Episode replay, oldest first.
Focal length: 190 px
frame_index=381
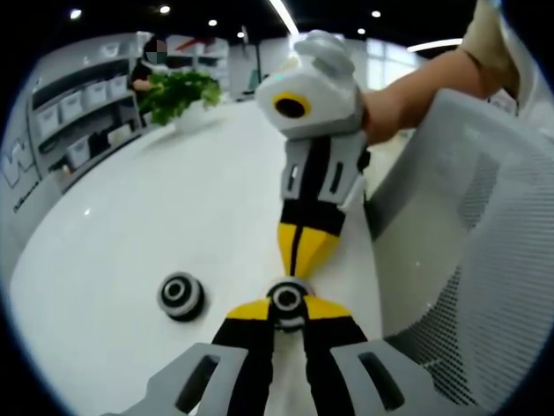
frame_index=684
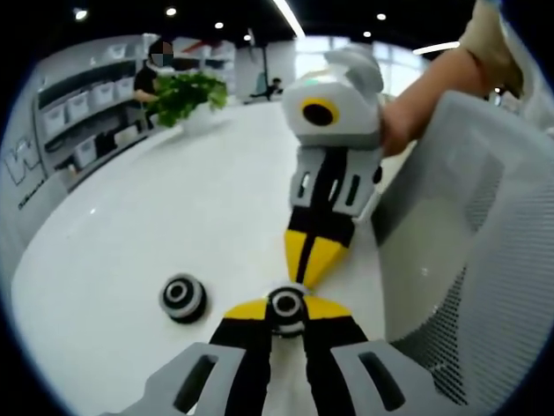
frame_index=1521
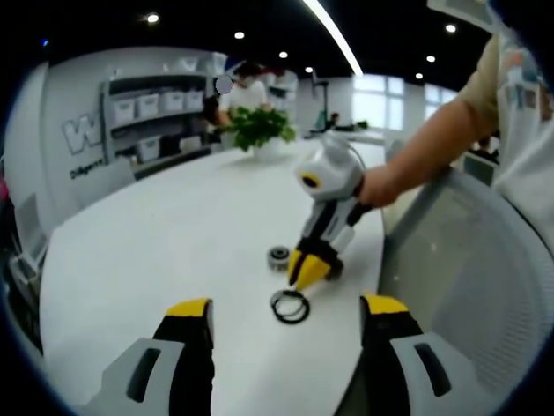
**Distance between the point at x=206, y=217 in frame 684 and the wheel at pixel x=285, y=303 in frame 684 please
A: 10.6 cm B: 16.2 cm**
B: 16.2 cm

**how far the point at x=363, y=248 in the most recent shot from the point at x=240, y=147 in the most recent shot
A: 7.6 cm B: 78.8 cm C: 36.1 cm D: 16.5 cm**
B: 78.8 cm

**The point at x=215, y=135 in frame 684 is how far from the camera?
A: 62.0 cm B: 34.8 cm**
A: 62.0 cm

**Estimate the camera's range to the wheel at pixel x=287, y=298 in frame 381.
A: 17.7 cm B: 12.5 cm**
B: 12.5 cm

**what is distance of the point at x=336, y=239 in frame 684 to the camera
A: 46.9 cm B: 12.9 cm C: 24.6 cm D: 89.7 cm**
B: 12.9 cm

